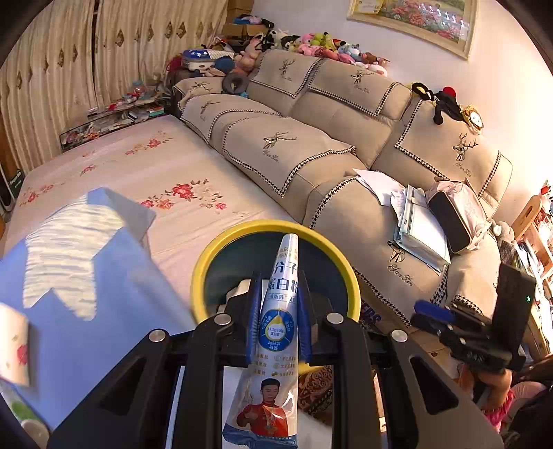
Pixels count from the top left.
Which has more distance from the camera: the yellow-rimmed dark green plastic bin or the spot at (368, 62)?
the spot at (368, 62)

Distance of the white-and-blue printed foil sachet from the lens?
0.083m

